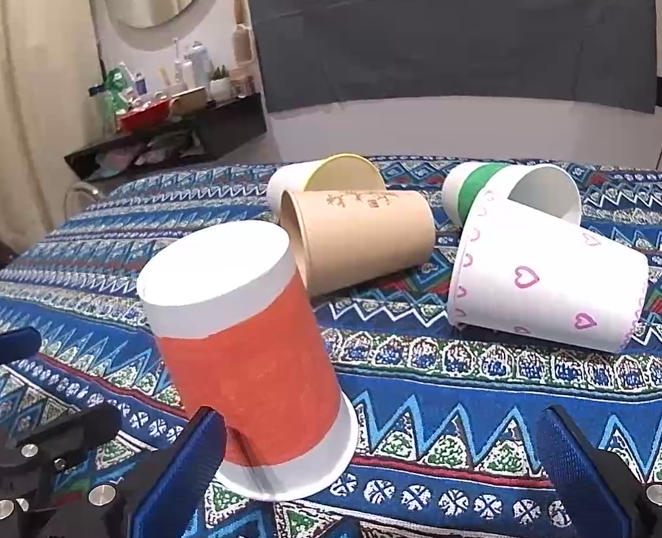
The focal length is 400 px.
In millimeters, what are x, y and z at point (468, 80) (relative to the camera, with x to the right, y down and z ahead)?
(353, -512, 951)

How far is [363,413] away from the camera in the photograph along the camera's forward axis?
0.573 ft

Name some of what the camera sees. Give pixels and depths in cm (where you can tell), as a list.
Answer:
- heart-printed cup (551, 290): 15.7 cm
- red cup (246, 352): 11.4 cm
- green-banded cup (466, 191)
- brown cup (364, 247): 23.2 cm

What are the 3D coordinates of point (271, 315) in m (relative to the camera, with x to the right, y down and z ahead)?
(-0.017, 0.013, 0.116)

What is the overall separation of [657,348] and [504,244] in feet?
0.370

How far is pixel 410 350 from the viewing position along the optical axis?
0.674 ft

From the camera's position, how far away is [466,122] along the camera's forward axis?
3.334 feet

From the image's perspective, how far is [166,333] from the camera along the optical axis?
0.113m

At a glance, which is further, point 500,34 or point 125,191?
point 500,34

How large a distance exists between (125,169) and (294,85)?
58.7cm

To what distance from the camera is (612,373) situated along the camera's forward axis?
0.161 metres

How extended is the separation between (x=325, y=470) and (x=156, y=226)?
0.380m

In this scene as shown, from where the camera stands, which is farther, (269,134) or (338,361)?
(269,134)

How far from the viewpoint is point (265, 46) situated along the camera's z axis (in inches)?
42.96

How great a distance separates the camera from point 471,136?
103.2cm

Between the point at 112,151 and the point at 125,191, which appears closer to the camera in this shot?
the point at 125,191

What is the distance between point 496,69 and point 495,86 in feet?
0.160

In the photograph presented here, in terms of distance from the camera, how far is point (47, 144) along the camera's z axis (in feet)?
3.508
